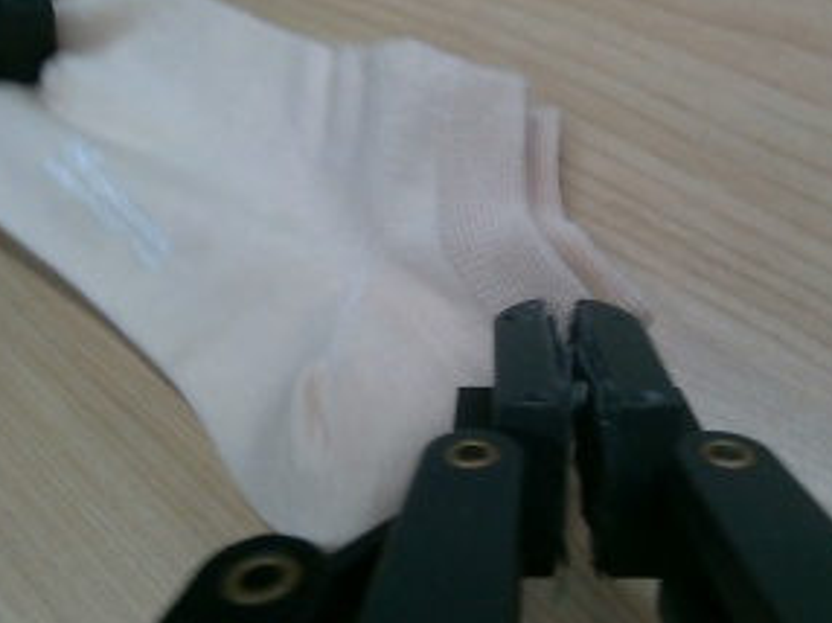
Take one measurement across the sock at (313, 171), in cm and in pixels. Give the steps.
Actual size ≈ 8.7 cm
Opposite edges: (136, 342), (439, 52)
Size in pixels = sqrt((439 - 136)^2 + (342 - 52)^2) = 419 px
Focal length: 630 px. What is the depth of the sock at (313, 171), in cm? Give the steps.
Depth = focal length * actual size / size in pixels = 630 * 8.7 / 419 = 13.1 cm
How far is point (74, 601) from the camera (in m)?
0.12
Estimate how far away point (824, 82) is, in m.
0.14
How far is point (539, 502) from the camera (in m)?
0.08
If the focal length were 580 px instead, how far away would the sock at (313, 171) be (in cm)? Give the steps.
Depth = focal length * actual size / size in pixels = 580 * 8.7 / 419 = 12.0 cm
